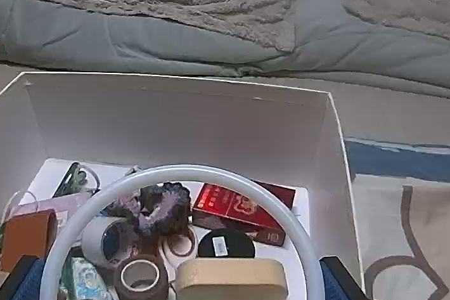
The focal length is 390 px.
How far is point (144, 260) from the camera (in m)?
0.299
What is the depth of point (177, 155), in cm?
40.3
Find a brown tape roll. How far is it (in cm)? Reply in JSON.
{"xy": [141, 283], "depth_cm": 28.6}
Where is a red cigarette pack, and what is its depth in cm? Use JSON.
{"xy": [218, 206], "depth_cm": 35.5}
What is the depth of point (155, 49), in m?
0.657
